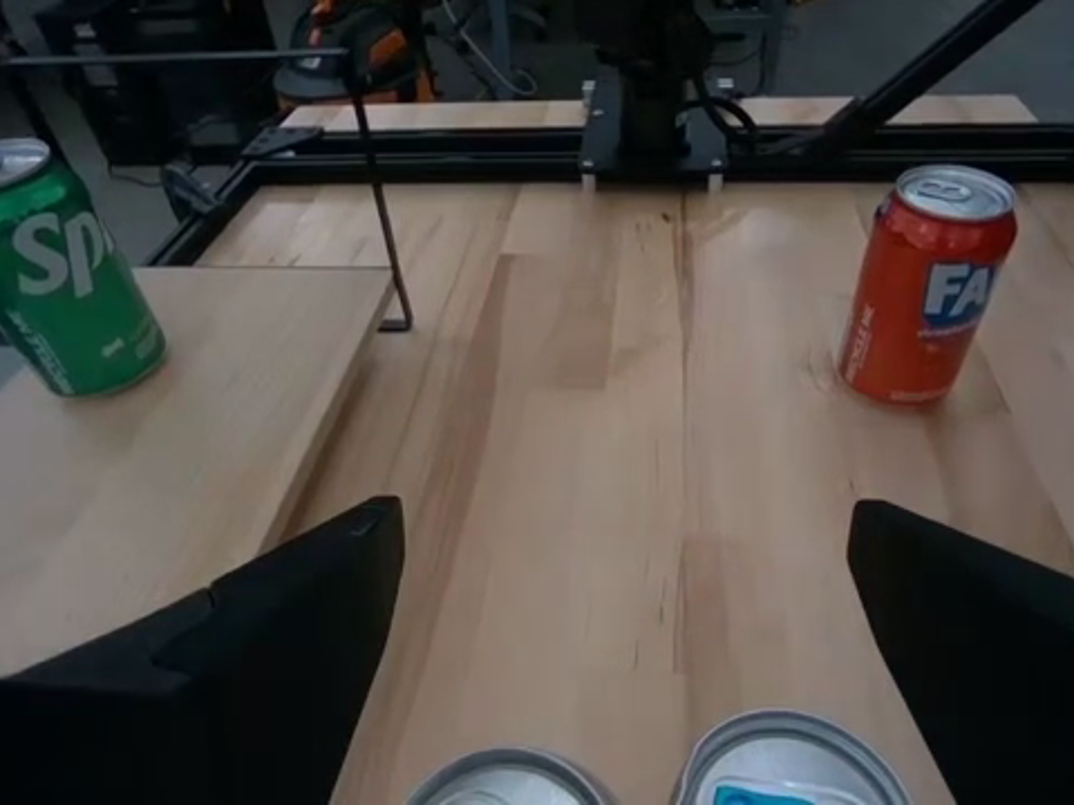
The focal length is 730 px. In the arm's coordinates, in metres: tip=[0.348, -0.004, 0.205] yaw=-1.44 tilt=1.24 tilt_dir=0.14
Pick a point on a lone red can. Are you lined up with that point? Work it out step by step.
Lone red can: at (929, 282)
Spot straight below the gripper: below the image
Offset right in the image ≈ 0.163 m
Offset up in the image ≈ 0.242 m
Image right, in the arm's axes = (cos(yaw), sin(yaw)) = (cos(-1.44), sin(-1.44)) = (0.130, -0.991)
Image up, in the arm's axes = (-sin(yaw), cos(yaw)) = (0.991, 0.130)
Move = offset right × image right + offset up × image up = 0.163 × (0.130, -0.991) + 0.242 × (0.991, 0.130) = (0.261, -0.130) m
New position = tip + move = (0.348, -0.004) + (0.261, -0.130) = (0.609, -0.134) m
Distance to move = √(0.261² + (-0.130)²) = 0.292 m
Lined up (within 0.02 m)? 0.292 ≥ 0.02, so no
